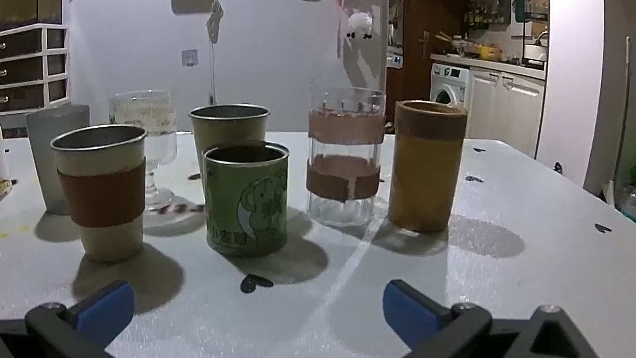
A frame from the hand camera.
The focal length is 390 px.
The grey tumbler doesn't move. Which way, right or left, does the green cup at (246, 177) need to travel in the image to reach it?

left

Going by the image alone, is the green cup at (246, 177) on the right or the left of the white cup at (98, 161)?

right

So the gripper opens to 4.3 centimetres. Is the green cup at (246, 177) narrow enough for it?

nope

